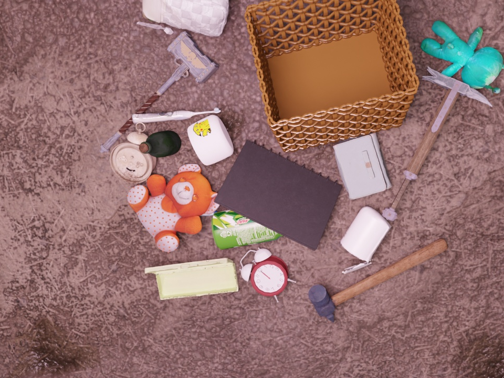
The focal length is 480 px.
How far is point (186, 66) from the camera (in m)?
1.019
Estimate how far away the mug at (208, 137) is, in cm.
102.3
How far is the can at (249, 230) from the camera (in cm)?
104.8
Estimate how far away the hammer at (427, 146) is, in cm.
99.1
